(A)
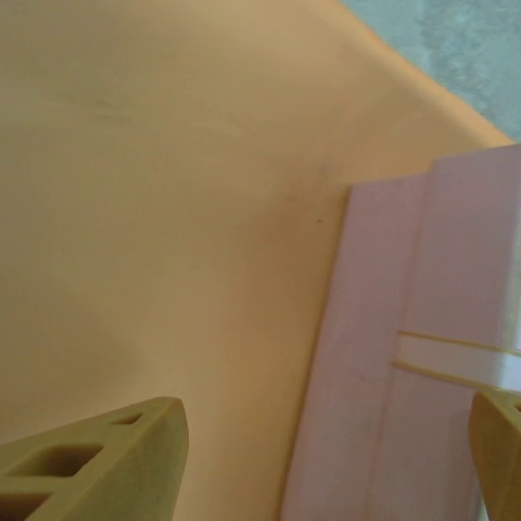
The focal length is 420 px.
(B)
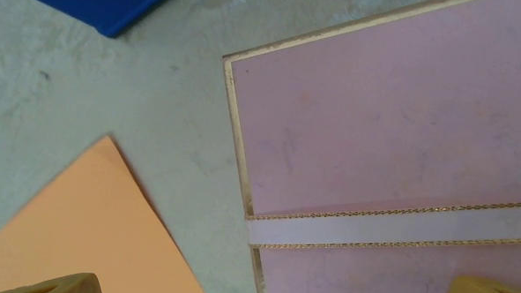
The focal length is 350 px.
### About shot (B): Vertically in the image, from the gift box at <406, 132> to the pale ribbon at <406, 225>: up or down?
Down

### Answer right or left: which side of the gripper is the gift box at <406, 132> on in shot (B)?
Right

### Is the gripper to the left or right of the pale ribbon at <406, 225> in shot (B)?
Left

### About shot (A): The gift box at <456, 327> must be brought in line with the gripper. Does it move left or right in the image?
Left

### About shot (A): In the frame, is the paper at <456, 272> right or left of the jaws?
Right

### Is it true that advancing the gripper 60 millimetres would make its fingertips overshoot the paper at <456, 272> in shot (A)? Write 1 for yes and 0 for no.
1

